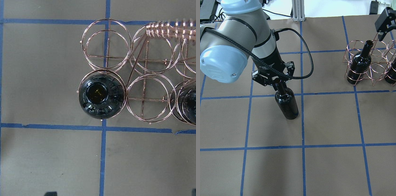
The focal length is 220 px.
**In which direction and by how much should the end effector translate sideways to align with the basket at pixel (153, 62)? Round it.**
right 9cm

**How far does the TCP still need to travel forward to reach the level of the basket at pixel (153, 62)? Round it.**
about 35cm

**To center the gripper's aim on the basket at pixel (153, 62), which vertical direction in the camera picture?**
up

